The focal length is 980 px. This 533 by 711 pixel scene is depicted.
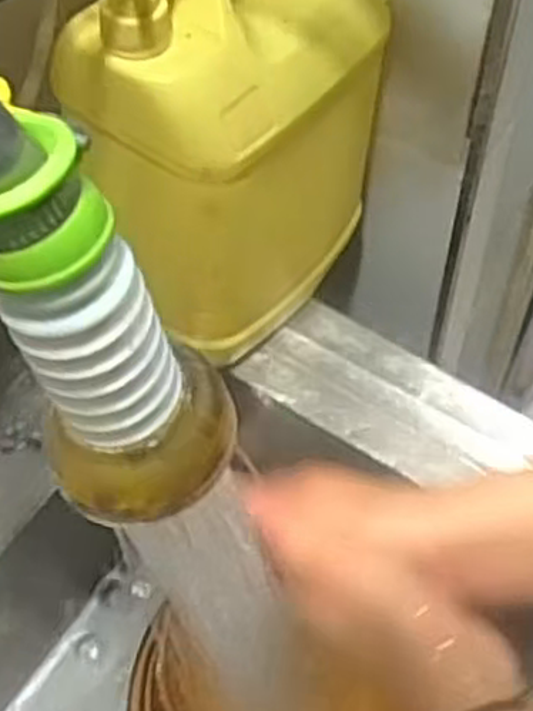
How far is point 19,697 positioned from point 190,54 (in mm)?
487

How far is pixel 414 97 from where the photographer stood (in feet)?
2.08

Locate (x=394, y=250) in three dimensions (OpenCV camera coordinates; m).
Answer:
(0.098, -0.081, 0.741)

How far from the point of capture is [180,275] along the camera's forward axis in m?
0.59

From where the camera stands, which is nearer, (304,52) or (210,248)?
(304,52)

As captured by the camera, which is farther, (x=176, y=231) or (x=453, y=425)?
(x=453, y=425)

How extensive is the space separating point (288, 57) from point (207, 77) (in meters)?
0.05

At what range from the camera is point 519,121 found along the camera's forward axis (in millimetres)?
855

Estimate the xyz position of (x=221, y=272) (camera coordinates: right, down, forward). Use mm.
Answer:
(-27, -51, 605)

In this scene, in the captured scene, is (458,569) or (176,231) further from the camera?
(176,231)

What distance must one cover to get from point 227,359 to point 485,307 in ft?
1.81

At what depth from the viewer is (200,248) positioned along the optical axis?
0.59 metres

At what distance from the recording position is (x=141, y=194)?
0.56 meters

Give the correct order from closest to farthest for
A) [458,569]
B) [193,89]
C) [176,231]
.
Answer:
[458,569] → [193,89] → [176,231]

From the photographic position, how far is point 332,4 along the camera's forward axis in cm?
53.2

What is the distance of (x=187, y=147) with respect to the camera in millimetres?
488

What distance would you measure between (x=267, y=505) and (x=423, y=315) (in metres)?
0.36

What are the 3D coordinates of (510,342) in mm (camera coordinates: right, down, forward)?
(331, -17, 1312)

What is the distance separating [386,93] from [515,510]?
335 millimetres

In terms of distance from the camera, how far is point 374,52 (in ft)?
1.83

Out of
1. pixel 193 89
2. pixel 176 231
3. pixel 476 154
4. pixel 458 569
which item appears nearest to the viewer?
pixel 458 569

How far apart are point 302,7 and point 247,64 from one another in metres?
0.06

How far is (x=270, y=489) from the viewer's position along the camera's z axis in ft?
1.45
